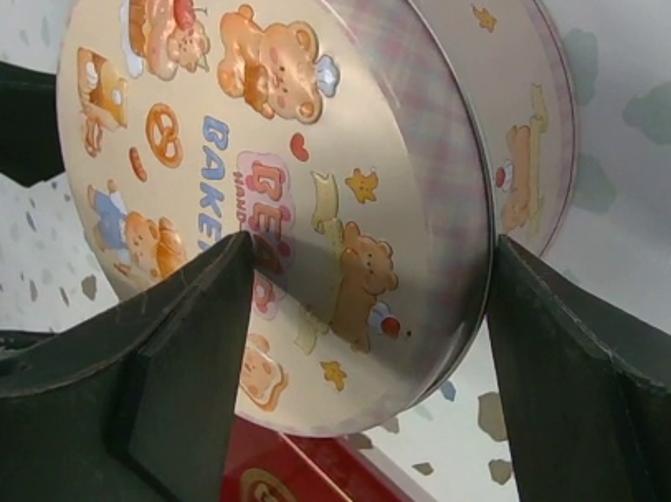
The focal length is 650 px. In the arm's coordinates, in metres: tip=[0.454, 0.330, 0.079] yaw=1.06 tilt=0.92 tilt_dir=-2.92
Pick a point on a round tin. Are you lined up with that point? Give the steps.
Round tin: at (328, 83)
Going straight down, the gripper lands at: (365, 250)
Error right in the image ≈ 0.006 m (measured parallel to the ground, though from here the point appears left of the landing spot)
Error up in the image ≈ 0.040 m
Image right, in the arm's axes = (cos(yaw), sin(yaw)) = (cos(1.06), sin(1.06)) = (0.489, 0.872)
Image up, in the arm's axes = (-sin(yaw), cos(yaw)) = (-0.872, 0.489)
Move = error right · image right + error up · image up = 0.006 · (0.489, 0.872) + 0.040 · (-0.872, 0.489) = (-0.032, 0.025) m
Goal = tip + move = (0.454, 0.330) + (-0.032, 0.025) = (0.422, 0.355) m
Distance to move = √((-0.032)² + 0.025²) = 0.041 m
Lined up (within 0.02 m)? 0.041 ≥ 0.02, so no
